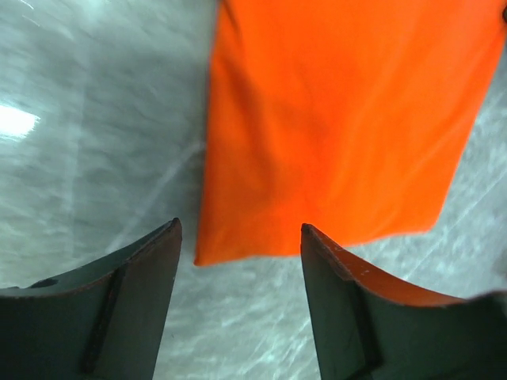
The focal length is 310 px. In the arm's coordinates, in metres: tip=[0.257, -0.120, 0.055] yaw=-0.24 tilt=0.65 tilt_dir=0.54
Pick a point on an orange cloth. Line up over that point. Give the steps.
Orange cloth: at (345, 102)
Where the gripper would land: (208, 194)
Gap right in the image ≈ 0.091 m
Gap up in the image ≈ 0.047 m
Image right, in the arm's axes = (cos(yaw), sin(yaw)) = (cos(-0.24), sin(-0.24)) = (0.971, -0.238)
Image up, in the arm's axes = (-sin(yaw), cos(yaw)) = (0.238, 0.971)
Move = gap right · image right + gap up · image up = 0.091 · (0.971, -0.238) + 0.047 · (0.238, 0.971) = (0.100, 0.024) m
Target = tip + move = (0.257, -0.120) + (0.100, 0.024) = (0.357, -0.096) m
Distance to move = √(0.100² + 0.024²) = 0.103 m
Lined up already (within 0.02 m)? 0.103 ≥ 0.02, so no
